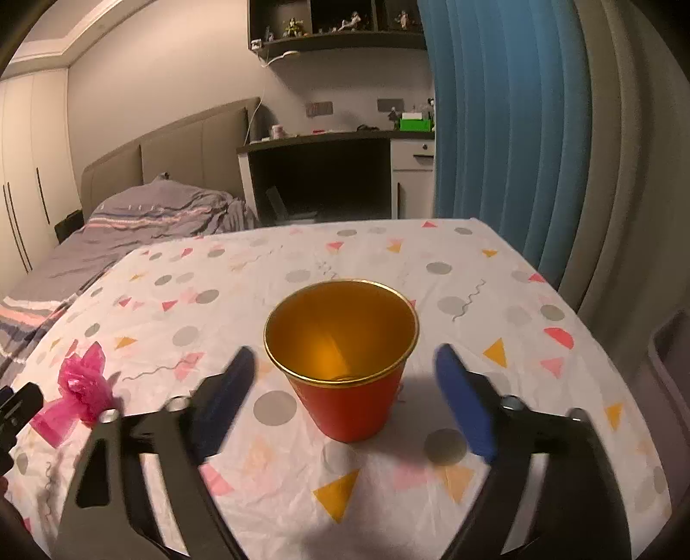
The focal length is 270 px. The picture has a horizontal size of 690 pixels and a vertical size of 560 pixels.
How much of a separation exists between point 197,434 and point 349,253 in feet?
1.033

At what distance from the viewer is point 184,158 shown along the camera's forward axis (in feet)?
4.269

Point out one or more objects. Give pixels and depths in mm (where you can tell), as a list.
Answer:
- grey bin [673,366]
- upright red cup [345,366]: 165 mm

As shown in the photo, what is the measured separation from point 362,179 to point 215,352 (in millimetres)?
1203

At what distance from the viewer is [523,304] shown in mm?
238

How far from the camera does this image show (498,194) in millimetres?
587

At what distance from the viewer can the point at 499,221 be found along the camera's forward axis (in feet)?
1.986

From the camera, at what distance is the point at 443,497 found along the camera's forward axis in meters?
0.104

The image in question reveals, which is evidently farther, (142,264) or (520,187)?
(520,187)

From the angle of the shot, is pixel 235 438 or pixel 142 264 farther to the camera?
pixel 142 264

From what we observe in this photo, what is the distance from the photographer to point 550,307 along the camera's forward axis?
22.7 cm

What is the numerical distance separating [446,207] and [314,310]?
1.034 m

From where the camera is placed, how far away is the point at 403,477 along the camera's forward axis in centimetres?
11.9

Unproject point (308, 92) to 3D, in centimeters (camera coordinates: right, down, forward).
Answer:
(-23.1, -119.8, 136.0)

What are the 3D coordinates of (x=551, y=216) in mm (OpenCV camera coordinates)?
(378, -119, 368)

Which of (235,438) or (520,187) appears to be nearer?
(235,438)

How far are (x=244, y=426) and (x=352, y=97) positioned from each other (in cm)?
176.7

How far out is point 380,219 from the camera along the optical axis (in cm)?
130.3
